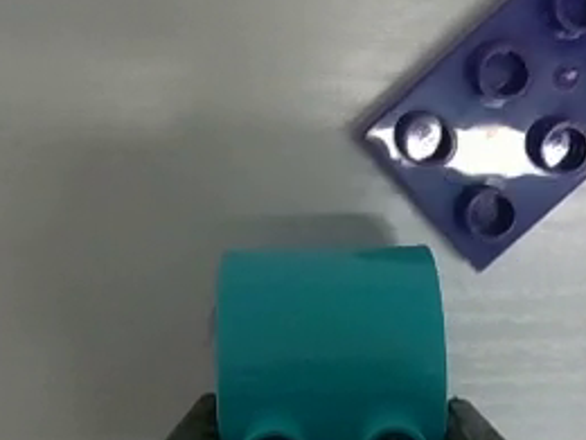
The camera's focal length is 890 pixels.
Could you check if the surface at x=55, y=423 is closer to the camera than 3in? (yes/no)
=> No.
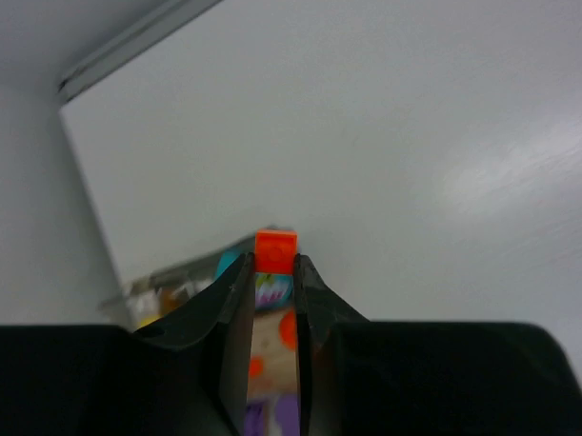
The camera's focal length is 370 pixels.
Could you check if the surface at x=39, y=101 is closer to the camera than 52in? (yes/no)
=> Yes.
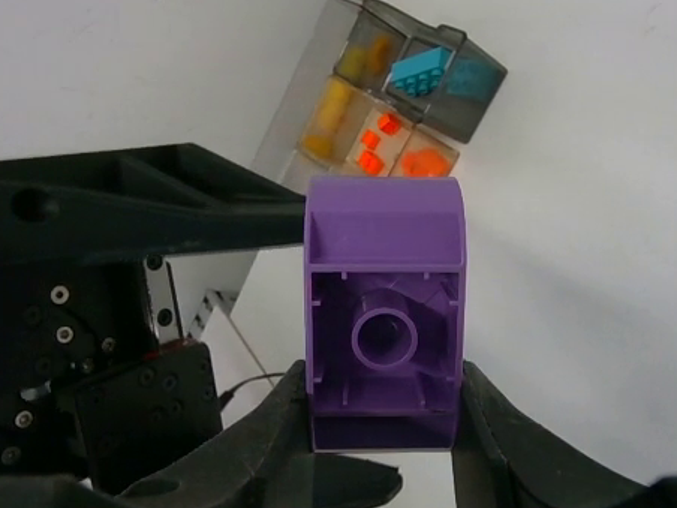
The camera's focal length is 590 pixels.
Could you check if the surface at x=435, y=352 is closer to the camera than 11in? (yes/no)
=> Yes.
